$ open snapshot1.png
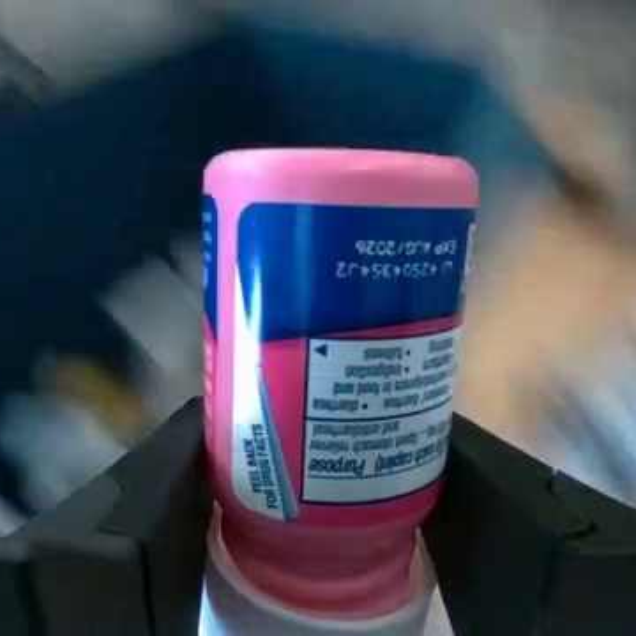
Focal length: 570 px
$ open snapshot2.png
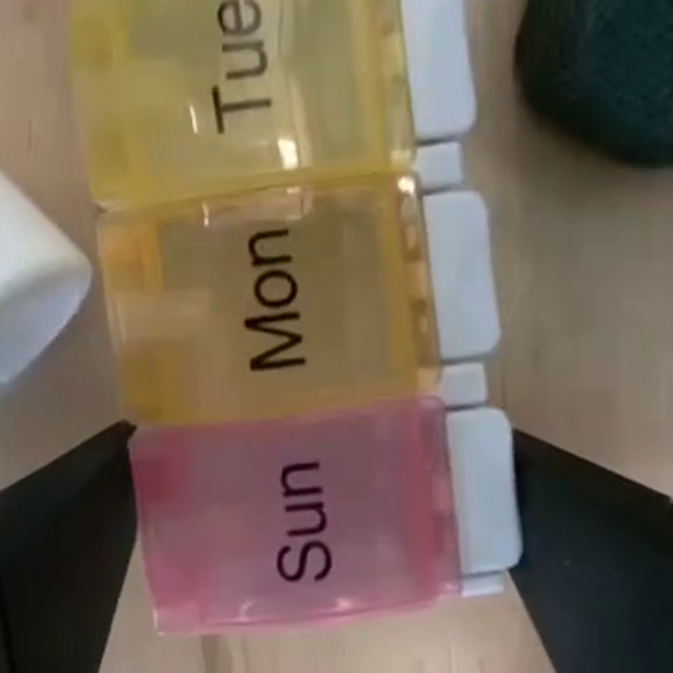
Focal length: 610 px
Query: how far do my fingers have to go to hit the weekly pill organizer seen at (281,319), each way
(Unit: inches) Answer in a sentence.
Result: Expressed in the hand's own frame, the displacement to the weekly pill organizer seen at (281,319) is 0.3in to the left, 1.2in up and 0.6in back.
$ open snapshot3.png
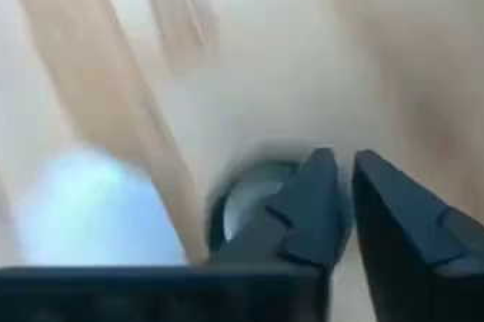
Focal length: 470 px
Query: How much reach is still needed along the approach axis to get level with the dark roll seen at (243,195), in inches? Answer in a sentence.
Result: To be level with the dark roll seen at (243,195), the gripper must still advance 3.2in.
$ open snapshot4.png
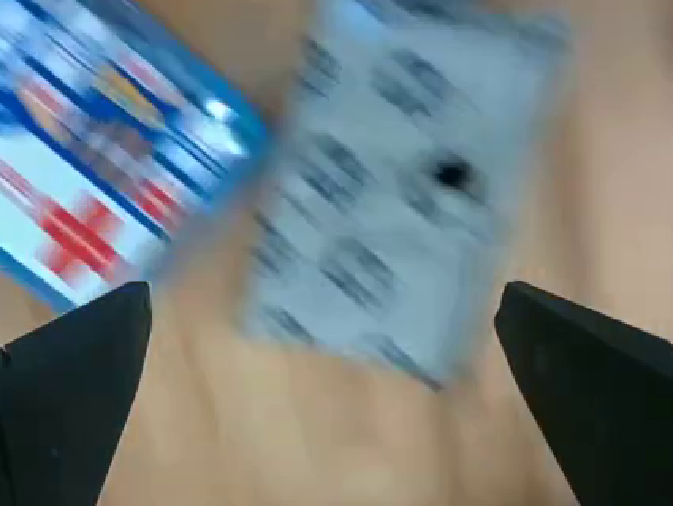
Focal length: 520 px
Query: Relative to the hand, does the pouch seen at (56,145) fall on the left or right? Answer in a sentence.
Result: For alignment with the pouch seen at (56,145), the direction of travel is left.
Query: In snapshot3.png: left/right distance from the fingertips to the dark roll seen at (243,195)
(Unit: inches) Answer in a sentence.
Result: The left-right offset of the dark roll seen at (243,195) with respect to the end effector is 1.6in to the left.
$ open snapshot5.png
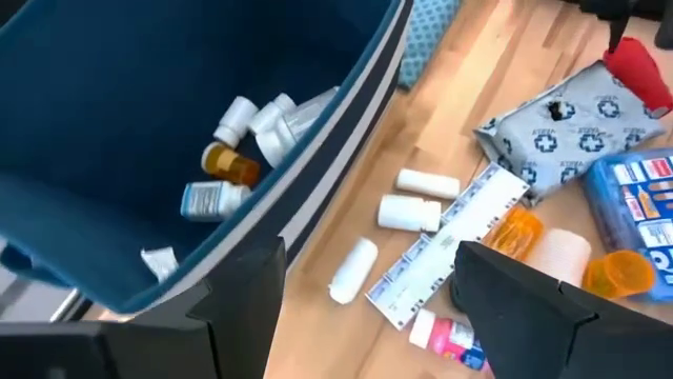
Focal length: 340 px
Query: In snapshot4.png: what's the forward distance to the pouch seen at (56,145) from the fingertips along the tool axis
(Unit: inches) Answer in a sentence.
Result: Along the gripper's pointing direction, the pouch seen at (56,145) lies ahead of the fingertips by 5.2in.
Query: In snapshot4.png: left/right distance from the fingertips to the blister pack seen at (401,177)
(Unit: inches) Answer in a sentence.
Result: In the left-right direction, the blister pack seen at (401,177) is displaced from the claw by 1.5in to the right.
